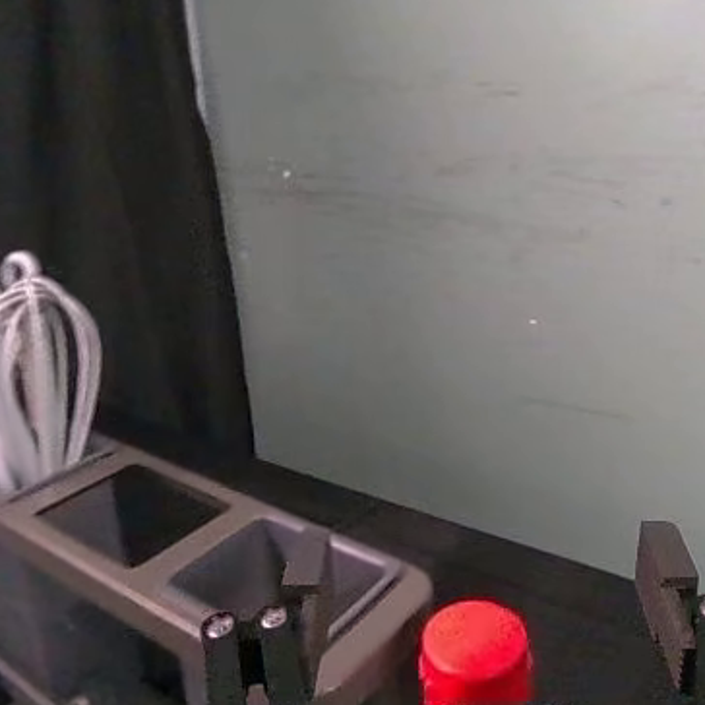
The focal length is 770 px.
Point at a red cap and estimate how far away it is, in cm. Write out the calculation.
Location: (473, 655)
Edge pixels: (422, 658), (528, 651)
Size in pixels = √((528 - 422)² + (658 - 651)²) = 106 px
Physical size ≈ 2.8 cm
Depth = focal length × physical size / size in pixels = 770 × 2.8 / 106 = 20.3 cm
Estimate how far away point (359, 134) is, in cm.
85.1
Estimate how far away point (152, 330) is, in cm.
98.4
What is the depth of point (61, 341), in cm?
32.6
